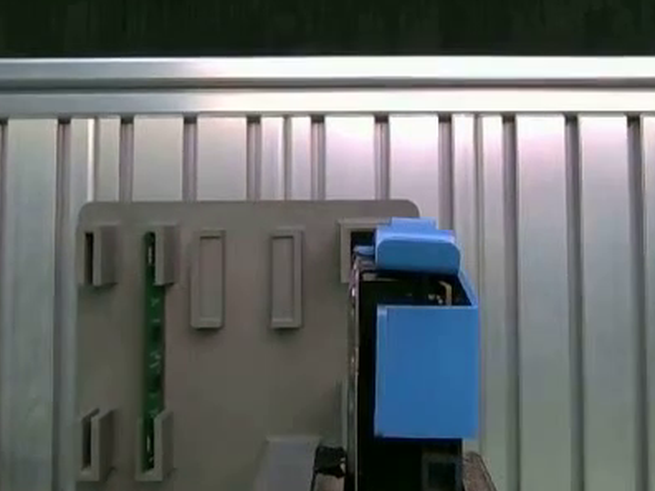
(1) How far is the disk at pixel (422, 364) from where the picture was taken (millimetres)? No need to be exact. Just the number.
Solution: 123
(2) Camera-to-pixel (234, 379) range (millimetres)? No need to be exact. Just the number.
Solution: 401
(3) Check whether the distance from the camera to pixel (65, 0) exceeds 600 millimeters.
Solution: Yes.
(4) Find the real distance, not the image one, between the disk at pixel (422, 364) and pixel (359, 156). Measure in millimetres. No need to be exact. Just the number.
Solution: 291
